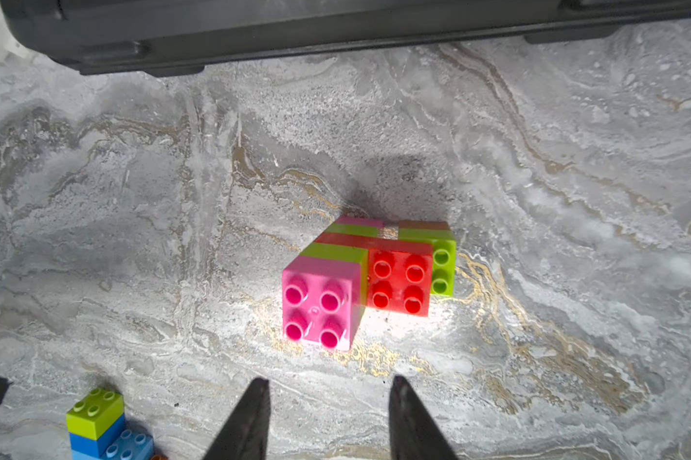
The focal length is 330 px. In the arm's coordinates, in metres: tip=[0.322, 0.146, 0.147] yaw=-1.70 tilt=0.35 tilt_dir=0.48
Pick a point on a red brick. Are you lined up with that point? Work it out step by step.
Red brick: pixel (398, 280)
Where the gripper would land: (354, 322)
Error right in the image ≈ 0.018 m
Error up in the image ≈ 0.004 m
Image right, in the arm's axes = (cos(yaw), sin(yaw)) = (cos(-1.70), sin(-1.70)) = (-0.129, -0.992)
Image up, in the arm's axes = (-sin(yaw), cos(yaw)) = (0.992, -0.129)
Move = error right * image right + error up * image up = 0.018 * (-0.129, -0.992) + 0.004 * (0.992, -0.129) = (0.002, -0.018) m
Goal = tip + move = (0.322, 0.146) + (0.002, -0.018) = (0.324, 0.128) m
Length of the move = sqrt(0.002^2 + (-0.018)^2) = 0.018 m
Lined up (within 0.02 m)? 0.018 < 0.02, so yes
